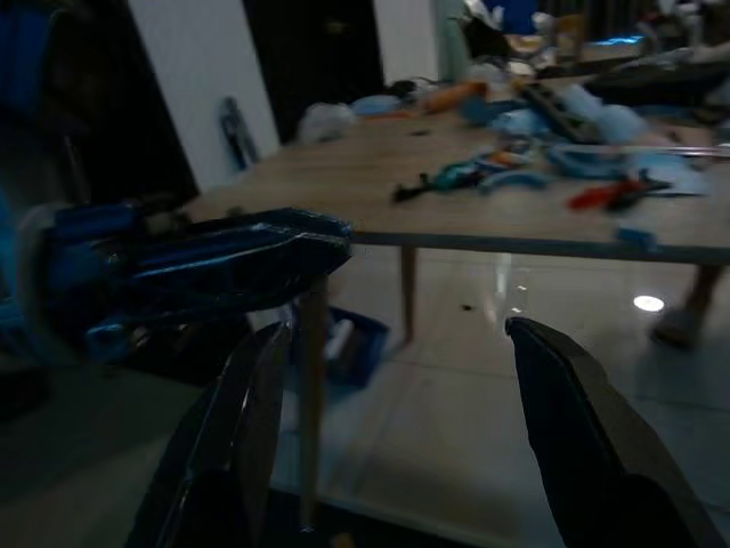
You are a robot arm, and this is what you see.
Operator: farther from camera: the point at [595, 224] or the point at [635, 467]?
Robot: The point at [595, 224] is more distant.
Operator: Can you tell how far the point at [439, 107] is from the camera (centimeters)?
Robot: 86.4 centimeters.
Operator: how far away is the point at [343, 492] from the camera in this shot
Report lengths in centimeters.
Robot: 93.7 centimeters.
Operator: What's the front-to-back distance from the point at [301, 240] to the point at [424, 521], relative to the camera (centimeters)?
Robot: Looks like 72.3 centimeters.
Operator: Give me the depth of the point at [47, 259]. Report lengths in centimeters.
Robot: 15.0 centimeters, roughly.
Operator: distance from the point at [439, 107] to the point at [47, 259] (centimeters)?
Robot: My estimate is 81.0 centimeters.
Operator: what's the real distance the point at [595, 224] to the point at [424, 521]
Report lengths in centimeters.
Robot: The distance is about 68.8 centimeters.
